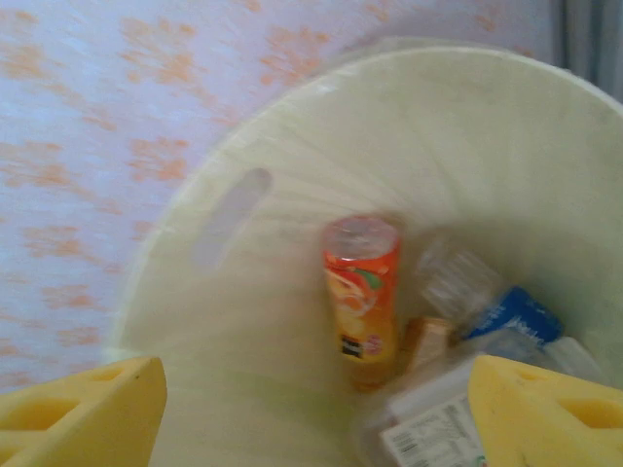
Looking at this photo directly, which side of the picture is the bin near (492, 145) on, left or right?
right
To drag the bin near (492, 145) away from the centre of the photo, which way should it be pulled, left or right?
right
